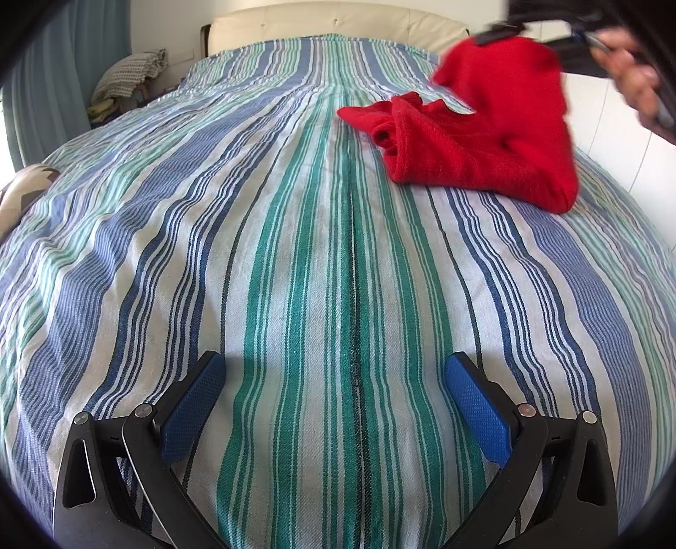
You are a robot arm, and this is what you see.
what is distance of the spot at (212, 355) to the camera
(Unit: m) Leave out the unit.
0.089
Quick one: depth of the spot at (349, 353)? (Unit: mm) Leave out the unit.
94
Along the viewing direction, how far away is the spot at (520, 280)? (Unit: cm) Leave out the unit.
11.8
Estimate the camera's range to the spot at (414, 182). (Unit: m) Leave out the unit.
0.172
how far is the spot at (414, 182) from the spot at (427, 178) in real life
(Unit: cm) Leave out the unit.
1.0
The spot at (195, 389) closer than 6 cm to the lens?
No.
